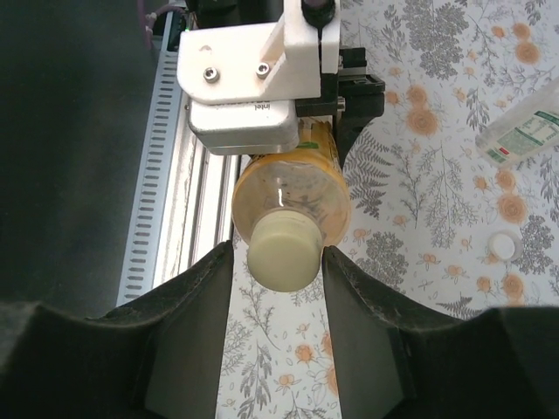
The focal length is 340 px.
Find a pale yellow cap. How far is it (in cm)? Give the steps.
Location: (282, 254)
Edge pixels: (278, 290), (291, 210)
Size in pixels = √((291 − 278)² + (290 − 210)²) = 81 px
True size ≈ 3.3 cm
Depth = focal length × true size ÷ size in pixels = 340 × 3.3 ÷ 81 = 13.9 cm
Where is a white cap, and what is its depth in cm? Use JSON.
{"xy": [506, 247], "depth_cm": 45.5}
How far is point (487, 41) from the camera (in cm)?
53.7
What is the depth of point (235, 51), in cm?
13.0
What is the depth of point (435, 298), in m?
0.44
